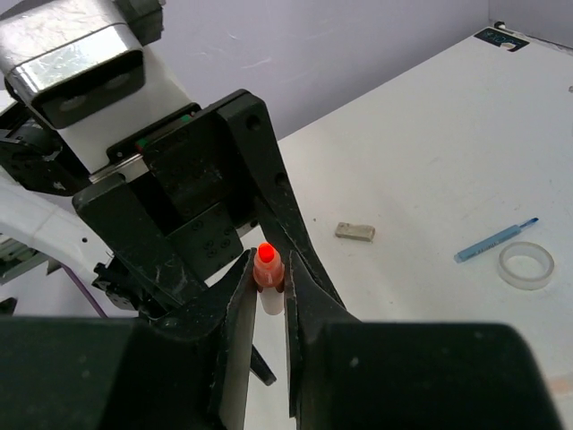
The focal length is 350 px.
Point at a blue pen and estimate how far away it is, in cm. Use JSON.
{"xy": [514, 230], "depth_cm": 41.1}
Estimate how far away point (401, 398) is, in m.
0.030
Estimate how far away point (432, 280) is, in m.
0.421
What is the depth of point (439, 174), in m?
0.517
